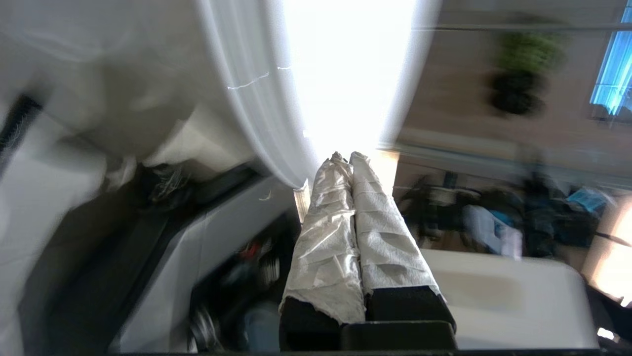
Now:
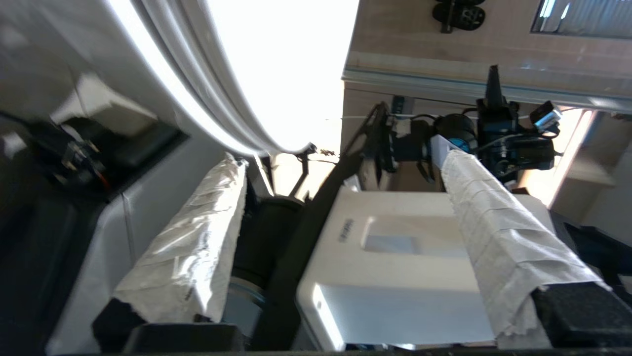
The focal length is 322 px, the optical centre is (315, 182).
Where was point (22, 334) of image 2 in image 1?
[95, 332]
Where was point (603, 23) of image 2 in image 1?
out of view
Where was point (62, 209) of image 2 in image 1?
[147, 229]
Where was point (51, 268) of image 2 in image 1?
[128, 277]
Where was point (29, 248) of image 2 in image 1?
[116, 259]
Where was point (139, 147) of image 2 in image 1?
[212, 188]
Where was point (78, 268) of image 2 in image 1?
[148, 279]
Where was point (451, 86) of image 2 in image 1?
[505, 166]
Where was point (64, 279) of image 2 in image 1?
[136, 287]
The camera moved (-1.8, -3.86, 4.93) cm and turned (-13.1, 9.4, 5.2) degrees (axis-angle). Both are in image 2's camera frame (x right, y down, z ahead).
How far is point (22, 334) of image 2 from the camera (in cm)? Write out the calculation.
Same point in image 1: (95, 332)
Lens distortion: small
Without the rotation = (95, 332) rotated by (13.1, -9.4, -5.2) degrees = (45, 285)
Disparity in y = 285 - 334 = -49 px
Pixels from centre = 285 - 182 = 103 px
Depth = (focal length * move down - pixels from centre * move ahead) / disparity = (322 * (-3.86) - 103 * 4.93) / (-49) = (-1242.92 - 507.79) / (-49) = -1750.71 / (-49) = 35.7 cm
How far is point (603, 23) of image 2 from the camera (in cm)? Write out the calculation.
Same point in image 1: out of view, so can't triangulate
Estimated depth ≈ 137.6 cm
